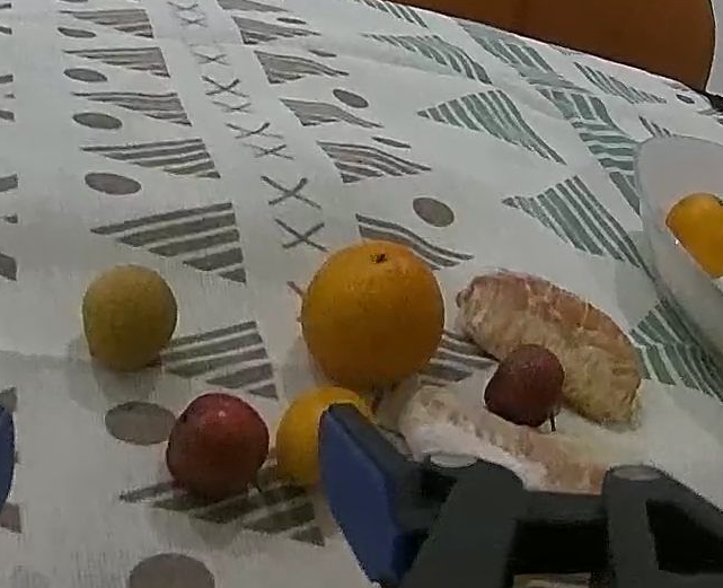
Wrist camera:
1. How much depth separates the red apple at pixel [219, 446] from the dark plum at pixel [526, 384] in cm? A rough figure will do.
around 6 cm
2. The surface at [469, 222] closer than the greenish fruit at pixel [131, 318]? Reply YES or NO.
NO
3. Which of the two, the surface at [187, 507] or the surface at [622, 512], is further from the camera?
the surface at [187, 507]
